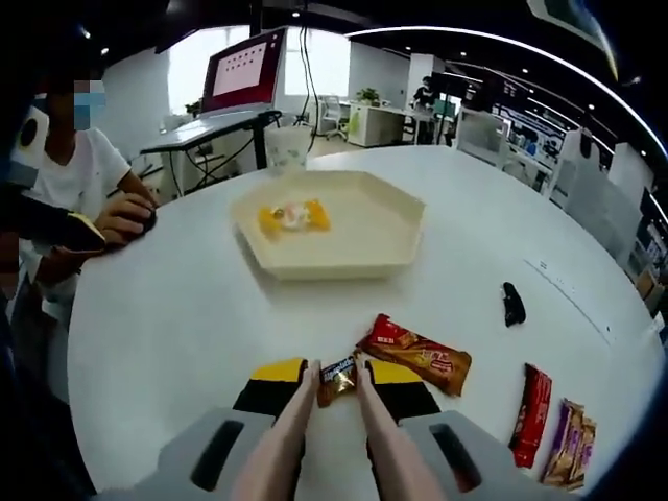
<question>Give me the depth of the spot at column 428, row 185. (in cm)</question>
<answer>The camera is 38 centimetres from the spot at column 428, row 185.</answer>
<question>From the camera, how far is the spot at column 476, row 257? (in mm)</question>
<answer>229 millimetres from the camera.</answer>
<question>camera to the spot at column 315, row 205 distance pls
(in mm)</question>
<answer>Approximately 250 millimetres.</answer>
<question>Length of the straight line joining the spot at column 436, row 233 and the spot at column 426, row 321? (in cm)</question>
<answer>Roughly 14 centimetres in a straight line.</answer>
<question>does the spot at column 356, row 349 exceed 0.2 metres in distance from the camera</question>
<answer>Nope</answer>
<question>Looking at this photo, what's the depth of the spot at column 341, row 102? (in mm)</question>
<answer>3400 millimetres or so.</answer>
